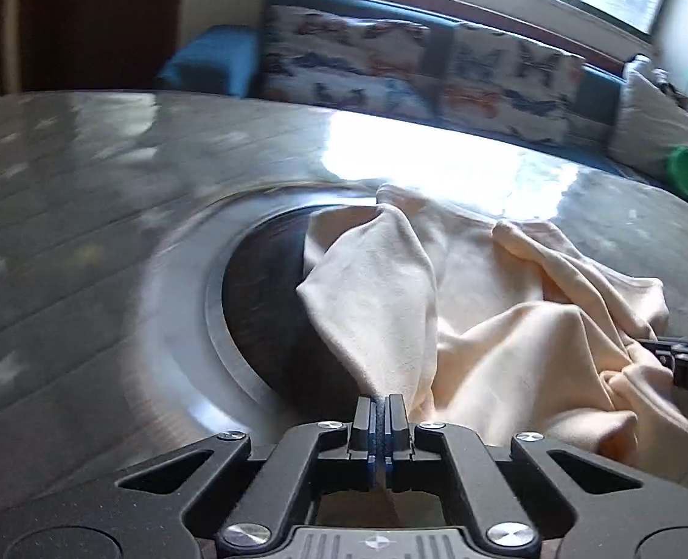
**How far back from the lens is the spot at pixel <597, 510> (centimetres)?**
5.9 cm.

**Need depth of the spot at pixel <165, 515> from the camera. Measure in centimetres.**
6.2 cm.

**Guess how far the spot at pixel <330, 170> is from the lens. Measure in centimetres.**
43.5 cm.

**Distance, the spot at pixel <597, 510> to the spot at pixel <603, 258> (centimetres)?**
41.6 cm.

**Depth of the spot at pixel <507, 76> minus depth of the spot at pixel <603, 258> (centimetres)?**
122.9 cm.

